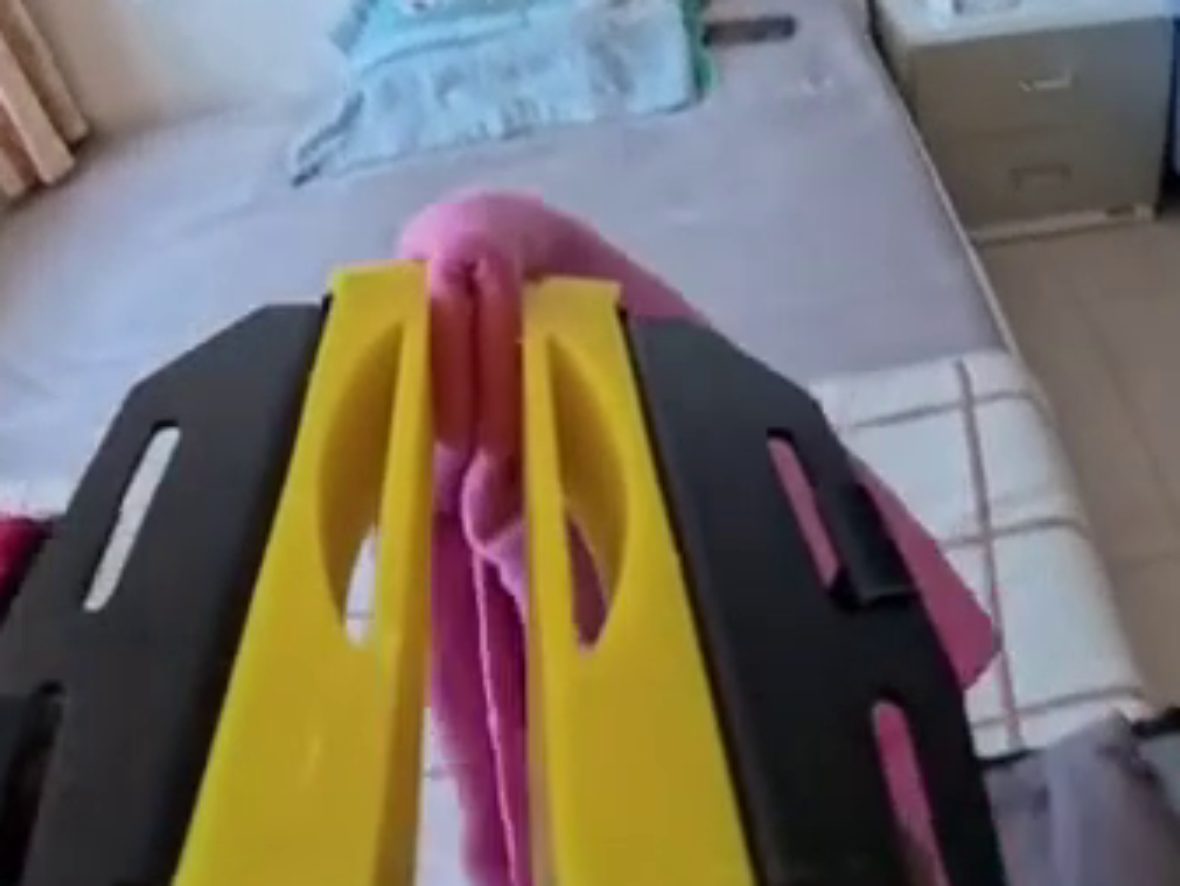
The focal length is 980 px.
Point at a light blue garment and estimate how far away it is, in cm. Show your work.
Location: (551, 26)
Edge pixels: (347, 68), (701, 1)
Apparent span = √((701 − 347)² + (68 − 1)²) = 360 px
Real span ≈ 73.1 cm
Depth = focal length × real span ÷ apparent span = 980 × 73.1 ÷ 360 = 199.0 cm
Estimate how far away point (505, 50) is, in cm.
182.5
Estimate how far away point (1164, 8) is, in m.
1.686
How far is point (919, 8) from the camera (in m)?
1.853
